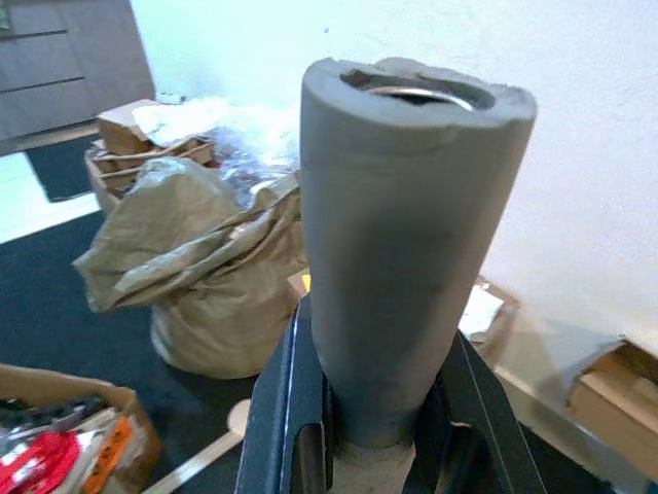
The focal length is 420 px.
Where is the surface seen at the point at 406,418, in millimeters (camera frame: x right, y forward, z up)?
(14, 74, -31)

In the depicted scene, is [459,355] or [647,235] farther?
[647,235]

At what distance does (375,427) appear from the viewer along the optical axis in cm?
7.2

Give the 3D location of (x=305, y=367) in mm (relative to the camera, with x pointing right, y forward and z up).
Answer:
(-4, 72, -22)

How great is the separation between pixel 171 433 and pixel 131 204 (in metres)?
0.515

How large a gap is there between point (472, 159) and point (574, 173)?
0.670 m

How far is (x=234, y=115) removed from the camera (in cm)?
116.6

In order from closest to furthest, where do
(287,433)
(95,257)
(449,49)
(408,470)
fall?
(287,433), (408,470), (449,49), (95,257)

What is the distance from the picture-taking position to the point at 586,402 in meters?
0.584

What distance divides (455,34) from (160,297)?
730 millimetres

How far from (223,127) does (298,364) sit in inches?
45.58

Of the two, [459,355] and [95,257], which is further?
[95,257]

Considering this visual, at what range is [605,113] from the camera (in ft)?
1.822

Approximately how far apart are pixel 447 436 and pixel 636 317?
2.376ft

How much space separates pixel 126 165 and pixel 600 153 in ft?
3.674

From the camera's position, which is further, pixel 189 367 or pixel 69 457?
pixel 189 367

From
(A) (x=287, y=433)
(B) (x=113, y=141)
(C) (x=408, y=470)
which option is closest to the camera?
(A) (x=287, y=433)

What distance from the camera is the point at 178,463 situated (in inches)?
34.37

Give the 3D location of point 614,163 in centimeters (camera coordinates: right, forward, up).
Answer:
(39.4, 57.0, 11.0)

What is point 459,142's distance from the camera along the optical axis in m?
0.048

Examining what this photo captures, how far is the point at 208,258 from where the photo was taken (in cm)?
83.0

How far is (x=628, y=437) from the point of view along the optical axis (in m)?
0.554

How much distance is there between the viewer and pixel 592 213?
618 millimetres
